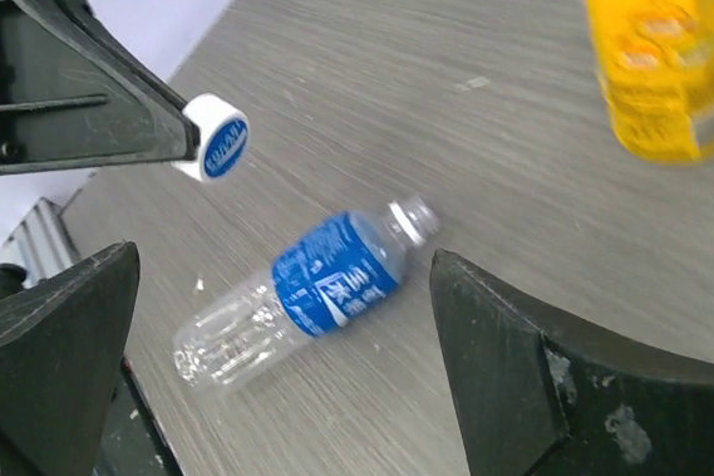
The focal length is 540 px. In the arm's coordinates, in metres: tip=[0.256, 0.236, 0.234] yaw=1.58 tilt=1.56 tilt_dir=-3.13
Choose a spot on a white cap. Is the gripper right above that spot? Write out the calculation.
White cap: at (220, 121)
Going straight down, the gripper lands at: (515, 440)
Error right in the picture ≈ -0.021 m
Error up in the picture ≈ 0.061 m
Picture right, in the arm's axes = (cos(yaw), sin(yaw)) = (cos(1.58), sin(1.58)) = (-0.009, 1.000)
Picture up, in the arm's axes = (-sin(yaw), cos(yaw)) = (-1.000, -0.009)
Move = error right * picture right + error up * picture up = -0.021 * (-0.009, 1.000) + 0.061 * (-1.000, -0.009) = (-0.061, -0.022) m
Target = tip + move = (0.256, 0.236) + (-0.061, -0.022) = (0.195, 0.214) m
Distance to move = sqrt((-0.061)^2 + (-0.022)^2) = 0.065 m
Lined up (within 0.02 m)? 0.065 >= 0.02, so no
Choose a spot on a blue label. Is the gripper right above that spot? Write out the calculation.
Blue label: at (330, 276)
Going straight down, the gripper lands at: (515, 440)
Error right in the picture ≈ -0.074 m
Error up in the picture ≈ 0.096 m
Picture right, in the arm's axes = (cos(yaw), sin(yaw)) = (cos(1.58), sin(1.58)) = (-0.009, 1.000)
Picture up, in the arm's axes = (-sin(yaw), cos(yaw)) = (-1.000, -0.009)
Move = error right * picture right + error up * picture up = -0.074 * (-0.009, 1.000) + 0.096 * (-1.000, -0.009) = (-0.095, -0.075) m
Target = tip + move = (0.256, 0.236) + (-0.095, -0.075) = (0.161, 0.161) m
Distance to move = sqrt((-0.095)^2 + (-0.075)^2) = 0.121 m
Lined up (within 0.02 m)? 0.121 >= 0.02, so no
